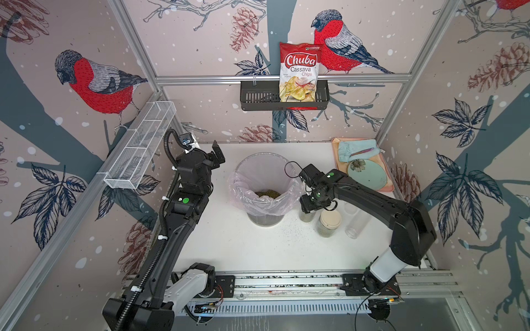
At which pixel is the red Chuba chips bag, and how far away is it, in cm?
(297, 82), 89.0 cm
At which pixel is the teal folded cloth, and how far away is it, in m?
(350, 150), 1.185 m
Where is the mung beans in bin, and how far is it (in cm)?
(270, 193), 99.7 cm
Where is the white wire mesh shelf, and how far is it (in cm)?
(156, 117), 92.4 cm
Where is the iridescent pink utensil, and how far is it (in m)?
(360, 152), 1.204 m
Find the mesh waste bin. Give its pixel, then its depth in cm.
(259, 221), 86.0 cm
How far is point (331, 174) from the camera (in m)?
0.627
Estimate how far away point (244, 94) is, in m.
0.969
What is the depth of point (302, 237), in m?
0.867
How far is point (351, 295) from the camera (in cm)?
72.1
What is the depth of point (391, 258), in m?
0.541
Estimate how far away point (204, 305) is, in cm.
71.8
